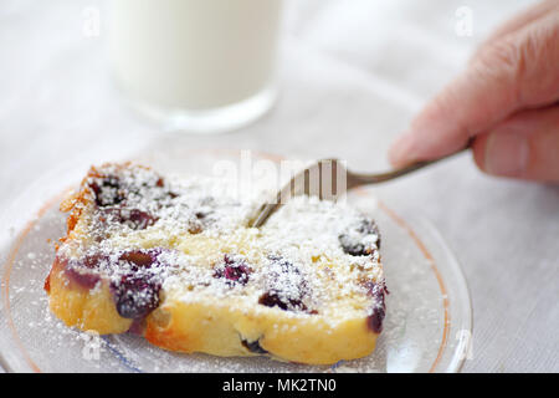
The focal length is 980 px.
[request] does the blueberry cake slice at [216, 270] exceed 41cm in distance from the camera
(yes/no)
[reply] No
[request] does the fork at [331, 184] exceed 50cm in distance from the camera
(yes/no)
[reply] No
[request] does the spot at pixel [408, 244] exceed 20cm in distance from the camera
(yes/no)
[reply] Yes
[request] does the spot at pixel [522, 295] exceed 60cm in distance from the camera
(yes/no)
[reply] No
[request] does the spot at pixel [348, 282] exceed 50cm in distance from the camera
(yes/no)
[reply] No
[request] does the spot at pixel [252, 55] exceed 90cm in distance from the camera
(yes/no)
[reply] No
